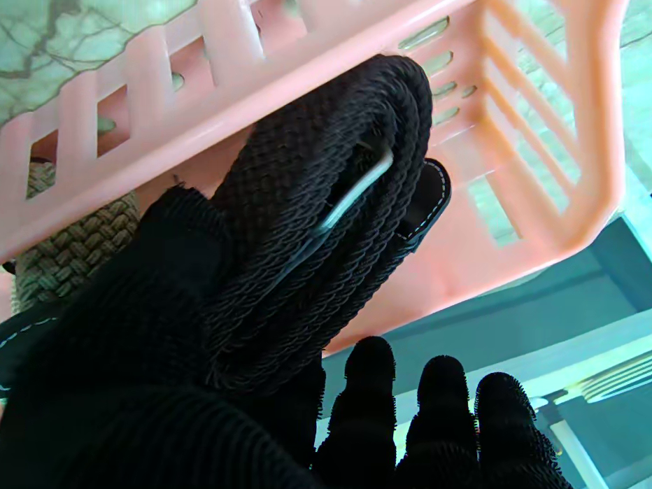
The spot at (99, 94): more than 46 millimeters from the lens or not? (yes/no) Yes
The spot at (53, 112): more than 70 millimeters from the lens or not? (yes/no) Yes
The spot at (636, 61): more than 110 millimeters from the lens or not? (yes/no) Yes
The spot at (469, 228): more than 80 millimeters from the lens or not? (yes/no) Yes
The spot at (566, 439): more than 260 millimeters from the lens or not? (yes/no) Yes
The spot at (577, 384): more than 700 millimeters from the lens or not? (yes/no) No
